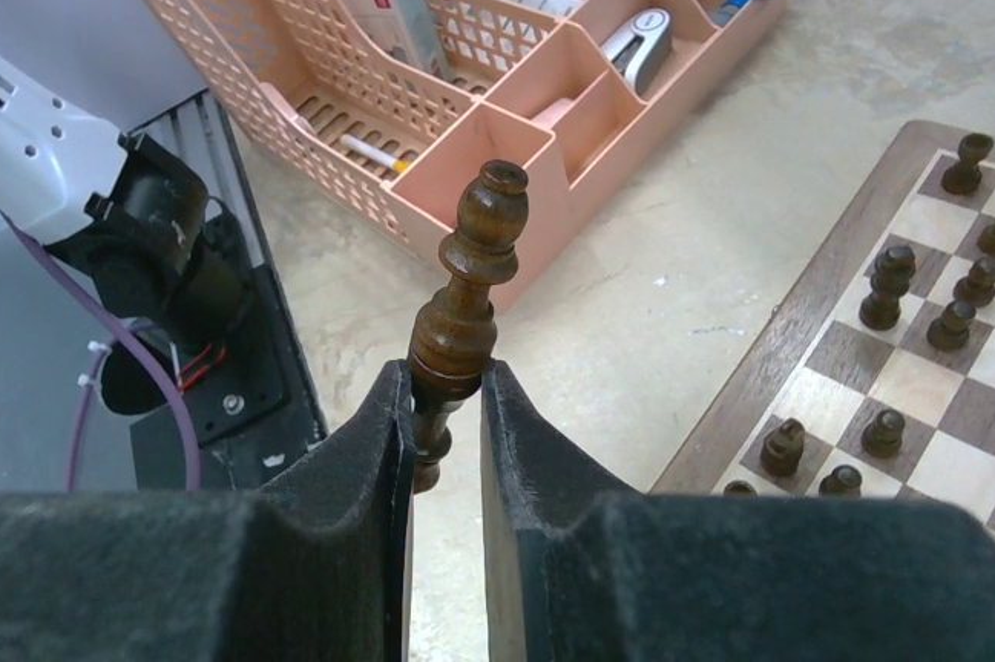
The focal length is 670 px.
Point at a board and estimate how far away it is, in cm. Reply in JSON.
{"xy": [991, 400], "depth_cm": 29.2}
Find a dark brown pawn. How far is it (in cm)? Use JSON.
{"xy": [960, 180], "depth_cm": 34.3}
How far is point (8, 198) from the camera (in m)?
0.342
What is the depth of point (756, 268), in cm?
38.9
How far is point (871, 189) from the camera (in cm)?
36.5
